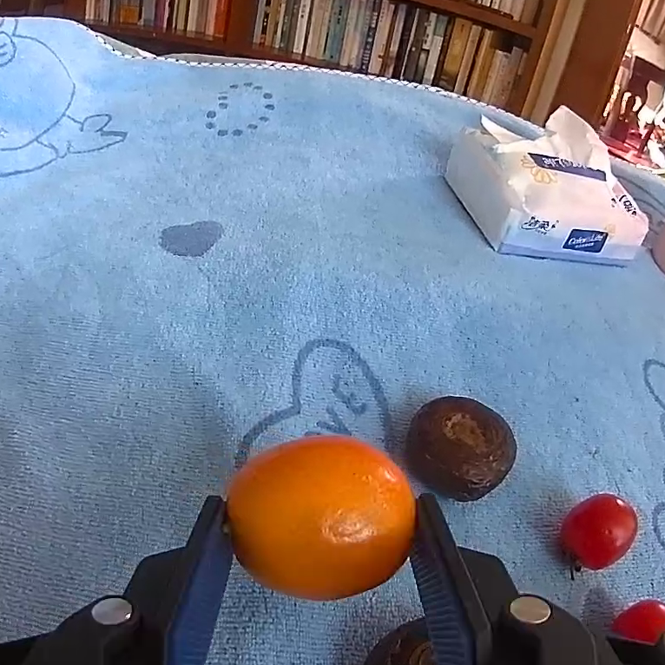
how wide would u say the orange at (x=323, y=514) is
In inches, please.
1.6in.
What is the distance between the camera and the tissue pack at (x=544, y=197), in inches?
11.3in.
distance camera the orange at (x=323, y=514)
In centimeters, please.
10.3cm.
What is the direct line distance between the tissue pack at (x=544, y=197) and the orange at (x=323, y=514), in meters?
0.263m.
